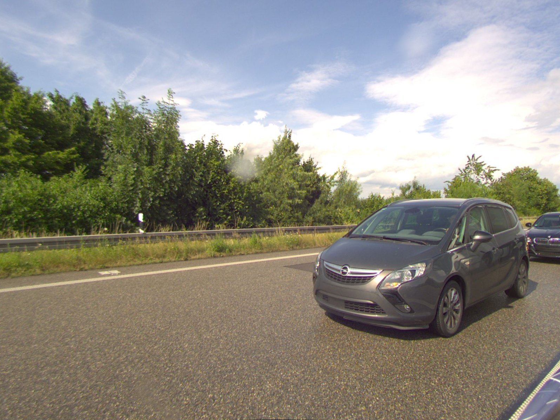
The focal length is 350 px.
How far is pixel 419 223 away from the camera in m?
6.31

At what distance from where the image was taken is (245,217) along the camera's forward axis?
1542cm

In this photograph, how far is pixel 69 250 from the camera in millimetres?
8667

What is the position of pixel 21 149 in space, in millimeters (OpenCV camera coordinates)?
(-11403, -2540, 15324)

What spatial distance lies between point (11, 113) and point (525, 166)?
63.3m

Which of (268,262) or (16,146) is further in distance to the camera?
(16,146)

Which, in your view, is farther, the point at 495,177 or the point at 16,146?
the point at 495,177

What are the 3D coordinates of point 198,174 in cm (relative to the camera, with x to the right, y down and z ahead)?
(-342, -144, 1468)

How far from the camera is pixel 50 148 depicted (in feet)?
52.4

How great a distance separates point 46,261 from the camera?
8.24 meters

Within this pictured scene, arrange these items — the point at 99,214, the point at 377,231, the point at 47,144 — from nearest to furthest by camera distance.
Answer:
1. the point at 377,231
2. the point at 99,214
3. the point at 47,144

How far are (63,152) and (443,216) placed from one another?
1554cm

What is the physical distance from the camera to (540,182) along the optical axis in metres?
50.9

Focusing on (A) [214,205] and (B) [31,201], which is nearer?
(B) [31,201]

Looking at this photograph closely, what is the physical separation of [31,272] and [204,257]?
421 centimetres

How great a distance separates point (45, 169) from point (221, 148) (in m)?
8.55

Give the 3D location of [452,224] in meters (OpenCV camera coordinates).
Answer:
(2.24, 0.18, 4.50)

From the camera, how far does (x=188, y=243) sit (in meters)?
10.7

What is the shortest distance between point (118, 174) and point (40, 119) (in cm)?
730

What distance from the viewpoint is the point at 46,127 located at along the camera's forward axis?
1635 centimetres

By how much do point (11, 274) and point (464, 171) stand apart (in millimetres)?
51430

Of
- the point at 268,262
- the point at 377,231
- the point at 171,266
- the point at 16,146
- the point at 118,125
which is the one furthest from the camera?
the point at 16,146

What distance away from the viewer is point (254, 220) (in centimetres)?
1691
